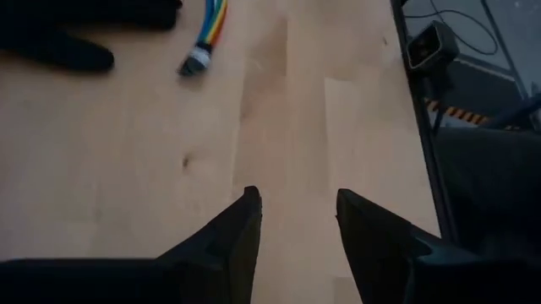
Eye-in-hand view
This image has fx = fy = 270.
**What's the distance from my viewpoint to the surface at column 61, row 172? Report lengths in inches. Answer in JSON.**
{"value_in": 7.3}

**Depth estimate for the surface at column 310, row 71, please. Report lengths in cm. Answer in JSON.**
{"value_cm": 29.6}

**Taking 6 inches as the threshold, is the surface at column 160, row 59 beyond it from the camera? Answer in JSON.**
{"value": true}

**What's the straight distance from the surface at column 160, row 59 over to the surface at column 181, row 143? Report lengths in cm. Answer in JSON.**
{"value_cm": 8.5}

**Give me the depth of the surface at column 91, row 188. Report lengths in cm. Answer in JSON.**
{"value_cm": 18.8}

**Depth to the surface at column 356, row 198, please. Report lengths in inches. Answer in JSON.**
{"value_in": 3.8}

